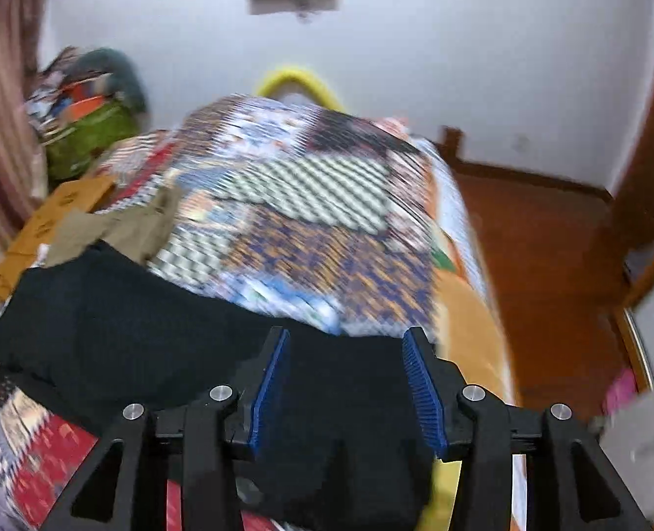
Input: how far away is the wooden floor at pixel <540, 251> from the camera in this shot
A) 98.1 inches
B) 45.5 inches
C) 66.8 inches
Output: B) 45.5 inches
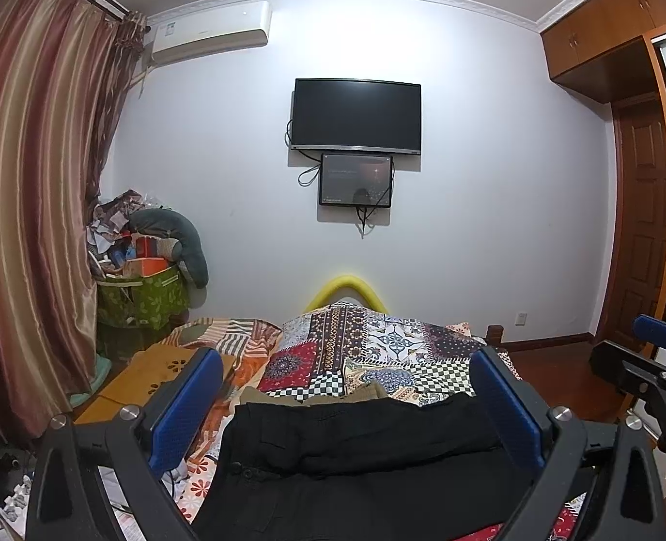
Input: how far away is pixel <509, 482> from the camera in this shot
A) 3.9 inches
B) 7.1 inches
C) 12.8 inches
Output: C) 12.8 inches
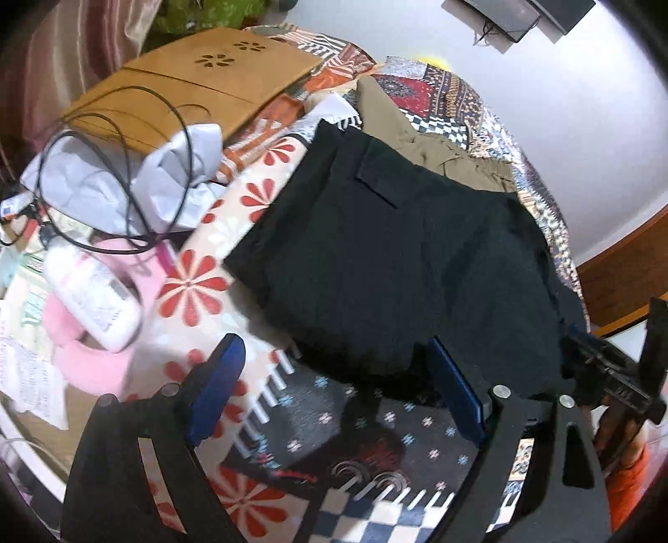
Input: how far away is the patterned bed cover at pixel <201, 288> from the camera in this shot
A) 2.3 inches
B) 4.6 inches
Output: B) 4.6 inches
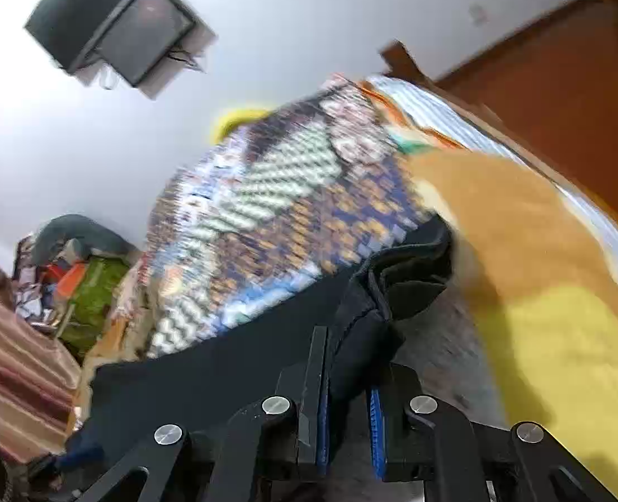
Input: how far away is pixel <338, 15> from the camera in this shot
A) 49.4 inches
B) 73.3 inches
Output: A) 49.4 inches
